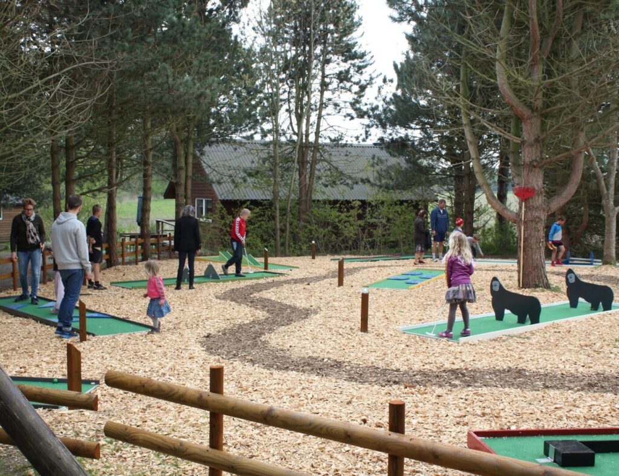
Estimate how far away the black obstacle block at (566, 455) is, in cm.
433.2
